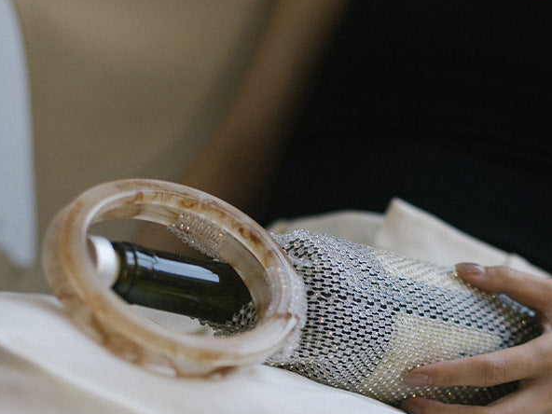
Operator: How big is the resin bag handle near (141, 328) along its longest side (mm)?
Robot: About 152 mm.
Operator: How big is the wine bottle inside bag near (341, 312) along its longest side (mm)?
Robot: About 283 mm.
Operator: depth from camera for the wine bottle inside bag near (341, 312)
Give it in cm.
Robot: It's 65.9 cm away.
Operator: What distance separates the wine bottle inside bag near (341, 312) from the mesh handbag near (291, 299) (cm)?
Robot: I'd say 4.2 cm.
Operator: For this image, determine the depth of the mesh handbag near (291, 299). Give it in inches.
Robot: It's about 24.8 in away.
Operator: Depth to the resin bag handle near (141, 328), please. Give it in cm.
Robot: Roughly 56.5 cm from the viewpoint.
